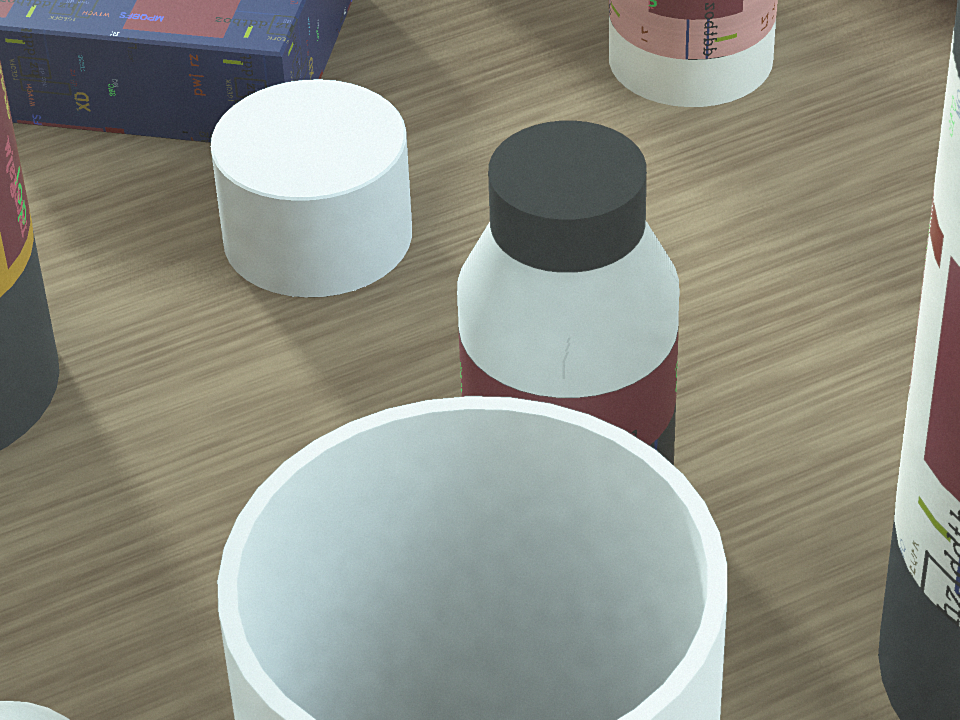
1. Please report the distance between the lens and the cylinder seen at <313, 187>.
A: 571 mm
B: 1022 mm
A
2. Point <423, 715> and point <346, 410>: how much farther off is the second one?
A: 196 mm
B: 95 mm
B
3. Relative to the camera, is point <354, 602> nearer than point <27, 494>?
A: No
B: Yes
B
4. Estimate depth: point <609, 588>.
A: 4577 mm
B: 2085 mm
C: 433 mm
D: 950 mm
C
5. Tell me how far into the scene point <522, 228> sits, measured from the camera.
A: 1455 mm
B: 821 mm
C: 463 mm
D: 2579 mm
C
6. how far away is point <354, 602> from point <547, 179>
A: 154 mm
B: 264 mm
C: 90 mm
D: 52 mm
C
